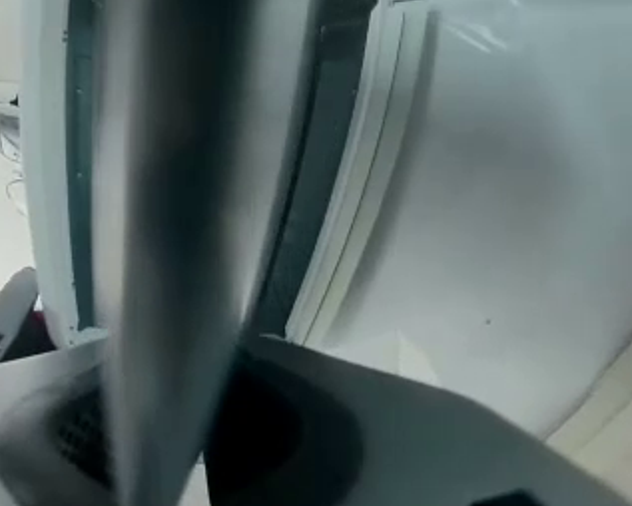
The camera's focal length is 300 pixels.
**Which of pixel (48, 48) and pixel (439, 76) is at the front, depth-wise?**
pixel (48, 48)

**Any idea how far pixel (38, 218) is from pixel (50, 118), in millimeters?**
74 mm

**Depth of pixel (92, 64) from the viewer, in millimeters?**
132 mm

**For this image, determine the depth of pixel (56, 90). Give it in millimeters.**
114 mm

